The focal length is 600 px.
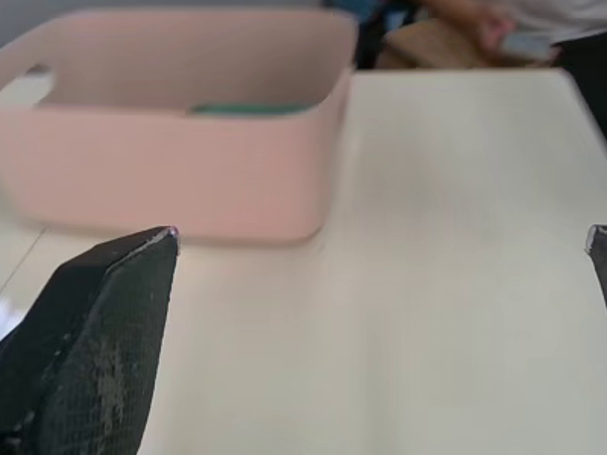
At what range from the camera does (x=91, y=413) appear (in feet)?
0.220

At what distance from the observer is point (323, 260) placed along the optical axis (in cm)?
40.4

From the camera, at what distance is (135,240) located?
9.4 centimetres

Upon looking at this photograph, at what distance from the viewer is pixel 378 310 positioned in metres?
0.364

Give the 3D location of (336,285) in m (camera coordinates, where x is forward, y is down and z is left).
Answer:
(0.384, 0.037, -0.021)

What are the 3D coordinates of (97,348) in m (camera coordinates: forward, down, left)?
(0.069, 0.013, 0.023)

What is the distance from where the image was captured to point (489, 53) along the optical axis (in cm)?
96.7

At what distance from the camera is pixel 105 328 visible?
0.070m

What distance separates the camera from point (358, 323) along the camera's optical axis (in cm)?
35.8

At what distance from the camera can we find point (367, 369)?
332mm

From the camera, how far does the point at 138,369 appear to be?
0.267ft

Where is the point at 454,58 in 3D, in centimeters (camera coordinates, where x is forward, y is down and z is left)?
(97.1, -28.2, -25.2)
